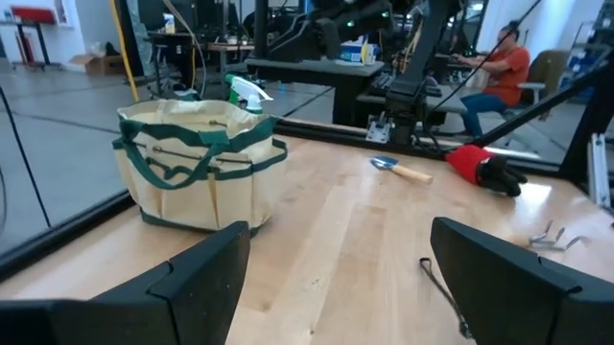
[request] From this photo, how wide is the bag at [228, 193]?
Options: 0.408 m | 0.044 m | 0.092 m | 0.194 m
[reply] 0.194 m
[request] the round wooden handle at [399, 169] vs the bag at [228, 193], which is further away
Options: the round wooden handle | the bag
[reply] the round wooden handle
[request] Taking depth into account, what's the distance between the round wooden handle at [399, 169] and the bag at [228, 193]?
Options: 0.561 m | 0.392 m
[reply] 0.392 m
